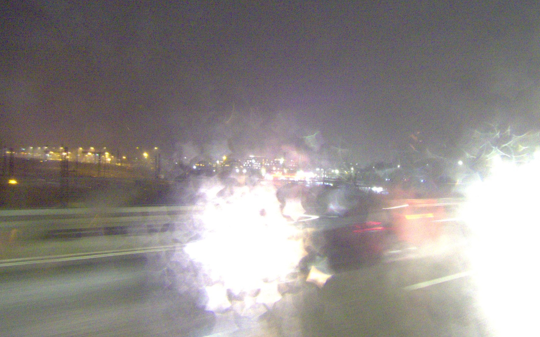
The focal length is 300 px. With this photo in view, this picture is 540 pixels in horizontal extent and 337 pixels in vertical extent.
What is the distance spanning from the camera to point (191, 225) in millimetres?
7186

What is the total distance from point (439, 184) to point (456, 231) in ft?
35.7

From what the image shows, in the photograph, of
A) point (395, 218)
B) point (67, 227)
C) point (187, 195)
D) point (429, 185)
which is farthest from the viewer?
point (429, 185)

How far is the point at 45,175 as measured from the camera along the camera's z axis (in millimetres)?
8017

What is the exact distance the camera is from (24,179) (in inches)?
307

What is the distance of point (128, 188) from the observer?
898 cm

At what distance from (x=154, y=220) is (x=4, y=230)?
2934 millimetres

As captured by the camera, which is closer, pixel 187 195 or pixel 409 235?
pixel 409 235

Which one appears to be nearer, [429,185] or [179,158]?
[429,185]

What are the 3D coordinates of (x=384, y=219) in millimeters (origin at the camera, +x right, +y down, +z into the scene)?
(1993, 860, 5234)

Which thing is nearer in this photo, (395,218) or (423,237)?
(395,218)

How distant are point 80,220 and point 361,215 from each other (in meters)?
5.30

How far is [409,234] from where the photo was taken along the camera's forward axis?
5753 millimetres

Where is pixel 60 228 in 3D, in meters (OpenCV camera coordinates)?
(-4.20, 1.16, 6.00)

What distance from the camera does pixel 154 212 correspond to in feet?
21.4

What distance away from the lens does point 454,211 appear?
12.9 meters

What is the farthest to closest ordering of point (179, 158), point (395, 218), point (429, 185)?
point (179, 158), point (429, 185), point (395, 218)

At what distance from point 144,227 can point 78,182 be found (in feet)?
9.55

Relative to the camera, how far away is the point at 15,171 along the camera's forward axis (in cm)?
777

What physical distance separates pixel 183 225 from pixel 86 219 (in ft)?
7.04

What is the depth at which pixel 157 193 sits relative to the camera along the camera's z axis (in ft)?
30.7

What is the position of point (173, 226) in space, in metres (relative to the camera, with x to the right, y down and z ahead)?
(-2.35, 1.37, 7.27)

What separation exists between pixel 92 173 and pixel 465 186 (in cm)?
2180
